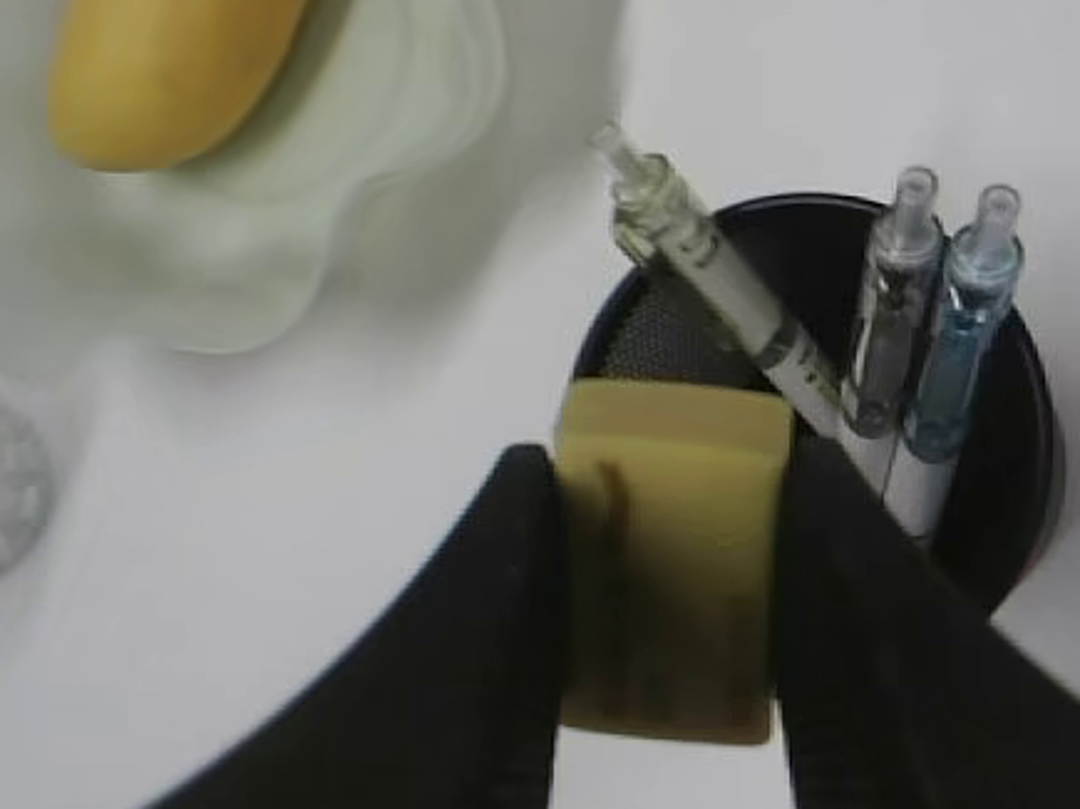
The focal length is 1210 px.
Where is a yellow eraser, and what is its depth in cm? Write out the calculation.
Pixel: (669, 470)
Opposite edges: (651, 735), (678, 386)
Size in pixels = sqrt((678 - 651)^2 + (735 - 386)^2) = 350 px
True size ≈ 3.3 cm
Depth = focal length * true size / size in pixels = 1210 * 3.3 / 350 = 11.4 cm
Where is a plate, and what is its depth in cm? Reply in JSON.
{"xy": [40, 254], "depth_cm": 35.9}
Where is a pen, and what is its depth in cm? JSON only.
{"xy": [659, 217], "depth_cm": 20.2}
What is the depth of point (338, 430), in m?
0.344
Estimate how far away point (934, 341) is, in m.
0.199
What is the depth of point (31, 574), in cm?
37.0
